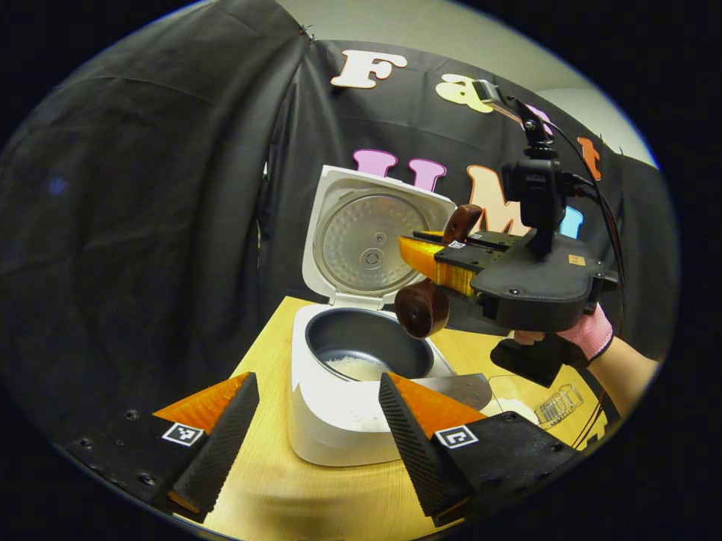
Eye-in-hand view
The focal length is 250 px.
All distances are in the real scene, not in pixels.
Between pixel 230,126 and pixel 374,194, the distance is 50 centimeters.
In the comparison between pixel 234,440 and pixel 338,309, the closer to the camera is pixel 234,440.
The vector from pixel 234,440 to pixel 338,309 has a length of 32 centimeters.
Seen from the camera, pixel 374,194 lies at a depth of 33 centimeters.
The vector from pixel 142,332 to pixel 362,149 has a length of 88 centimeters.
